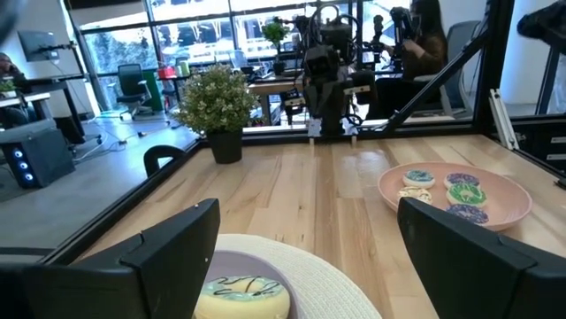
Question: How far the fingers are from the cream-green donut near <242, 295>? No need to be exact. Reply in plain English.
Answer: roughly 158 mm

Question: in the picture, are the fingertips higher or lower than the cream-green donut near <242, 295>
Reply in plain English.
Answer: The fingertips are higher in the picture.

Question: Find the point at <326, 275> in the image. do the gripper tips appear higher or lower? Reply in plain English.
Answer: The gripper tips are higher in the image.

